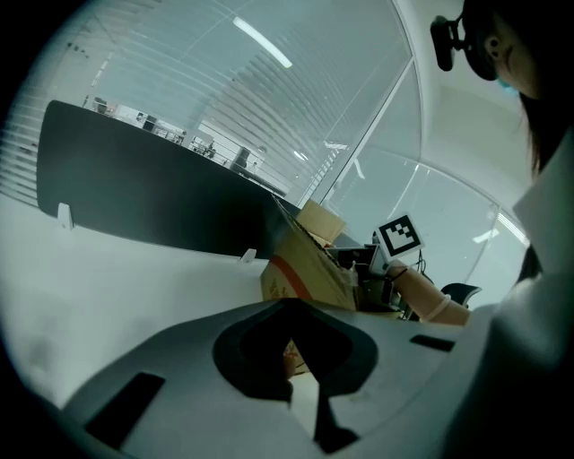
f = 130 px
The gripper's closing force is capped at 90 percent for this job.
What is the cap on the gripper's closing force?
The closing force is capped at 90 percent.
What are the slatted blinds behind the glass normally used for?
Blocking light or giving privacy
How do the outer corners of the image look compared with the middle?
Dark, almost black
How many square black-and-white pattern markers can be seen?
One
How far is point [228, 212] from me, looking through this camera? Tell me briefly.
It's about 33.8 cm away.
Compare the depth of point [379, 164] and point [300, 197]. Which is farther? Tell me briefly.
Point [379, 164] is more distant.
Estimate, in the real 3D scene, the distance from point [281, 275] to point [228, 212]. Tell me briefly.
21.1 cm or so.
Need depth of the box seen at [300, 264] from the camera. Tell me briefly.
26.1 cm.
